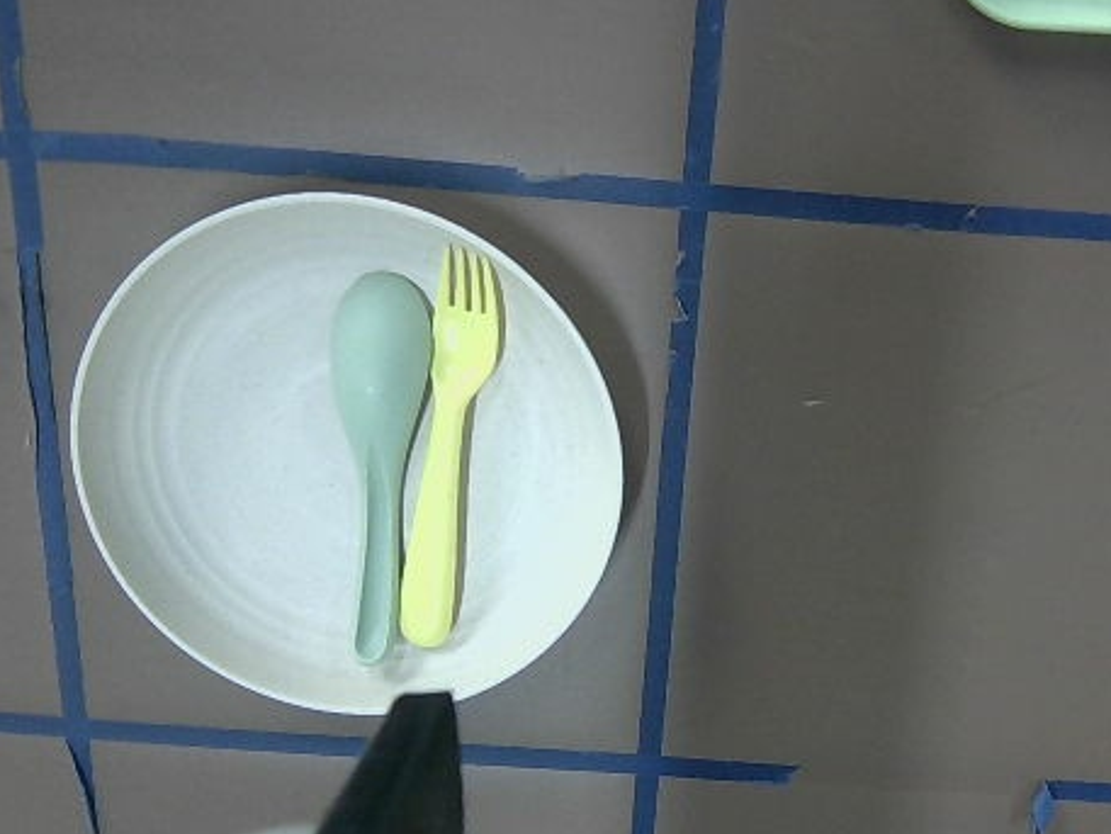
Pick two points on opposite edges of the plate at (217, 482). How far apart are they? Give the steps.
True size ≈ 19.7 cm
Opposite edges: (81, 501), (609, 401)
Size in the image = sqrt((609 - 81)^2 + (501 - 401)^2) = 537 px
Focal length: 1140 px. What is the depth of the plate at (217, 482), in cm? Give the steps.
Depth = focal length * true size / size in the image = 1140 * 19.7 / 537 = 41.8 cm
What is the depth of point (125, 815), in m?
0.483
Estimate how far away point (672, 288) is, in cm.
41.8
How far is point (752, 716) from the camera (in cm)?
47.2
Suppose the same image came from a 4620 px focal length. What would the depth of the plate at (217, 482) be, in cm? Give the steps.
Depth = focal length * true size / size in the image = 4620 * 19.7 / 537 = 169.5 cm
